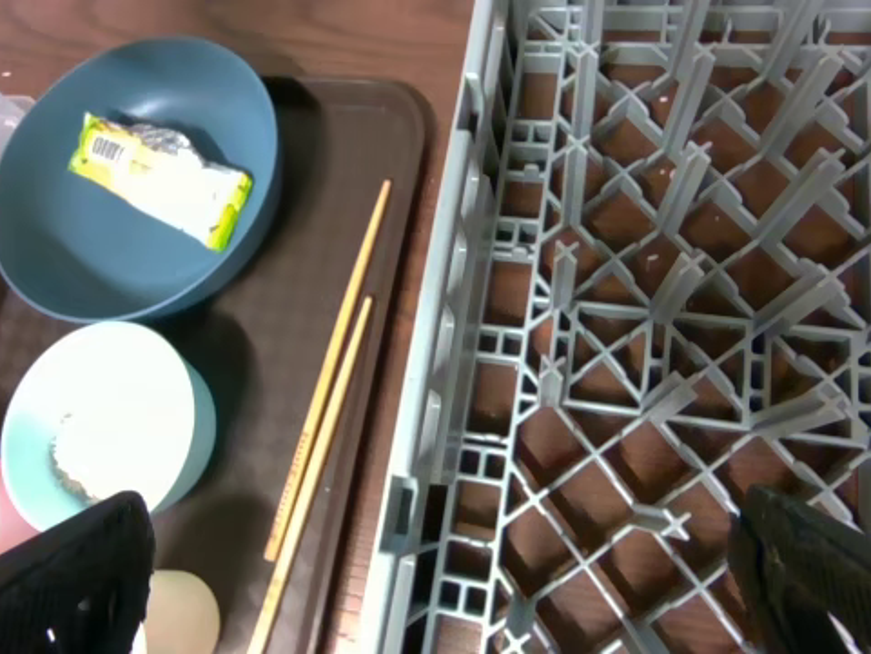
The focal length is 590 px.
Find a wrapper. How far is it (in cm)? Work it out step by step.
Pixel: (162, 177)
Endpoints: (140, 209), (182, 133)
Apparent size = √((182 − 140)² + (209 − 133)²) = 87 px
Real size ≈ 5.9 cm
Depth = focal length × real size ÷ apparent size = 590 × 5.9 ÷ 87 = 40.0 cm
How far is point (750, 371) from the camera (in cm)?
30.0
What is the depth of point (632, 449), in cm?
31.2
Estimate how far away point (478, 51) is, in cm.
28.7
